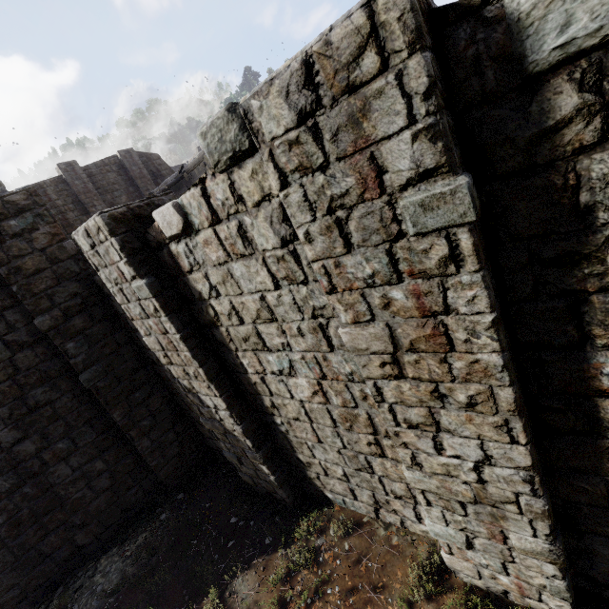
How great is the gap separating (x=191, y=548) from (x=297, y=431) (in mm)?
3785

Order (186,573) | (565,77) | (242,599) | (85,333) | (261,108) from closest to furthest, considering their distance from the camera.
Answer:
(565,77) < (261,108) < (242,599) < (186,573) < (85,333)

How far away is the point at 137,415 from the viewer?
24.0 ft

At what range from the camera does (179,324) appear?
483 centimetres

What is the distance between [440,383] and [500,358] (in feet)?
1.86

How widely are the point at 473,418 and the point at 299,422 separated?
301cm

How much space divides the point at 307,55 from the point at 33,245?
6831 mm

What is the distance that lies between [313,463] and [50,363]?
5.91 m

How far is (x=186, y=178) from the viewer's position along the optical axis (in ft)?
56.3

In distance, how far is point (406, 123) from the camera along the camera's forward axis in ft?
5.94

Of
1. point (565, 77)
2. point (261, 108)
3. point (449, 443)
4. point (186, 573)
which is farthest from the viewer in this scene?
point (186, 573)

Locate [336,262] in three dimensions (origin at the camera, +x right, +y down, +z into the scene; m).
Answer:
(0.27, -0.36, 2.57)

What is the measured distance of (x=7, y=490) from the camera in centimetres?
618

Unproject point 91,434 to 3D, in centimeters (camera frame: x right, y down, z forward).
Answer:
(-490, 299, 702)

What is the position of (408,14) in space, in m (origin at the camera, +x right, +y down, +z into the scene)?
(0.54, -1.49, 1.57)

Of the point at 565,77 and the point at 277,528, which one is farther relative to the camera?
the point at 277,528

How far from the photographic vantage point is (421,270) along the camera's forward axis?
2230 millimetres

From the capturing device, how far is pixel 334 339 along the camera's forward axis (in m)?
3.63

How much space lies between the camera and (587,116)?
1.70 m

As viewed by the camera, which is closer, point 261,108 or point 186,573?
point 261,108

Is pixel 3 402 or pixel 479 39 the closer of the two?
pixel 479 39

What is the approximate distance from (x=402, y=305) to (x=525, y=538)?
2.88m

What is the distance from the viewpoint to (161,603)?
18.2 feet
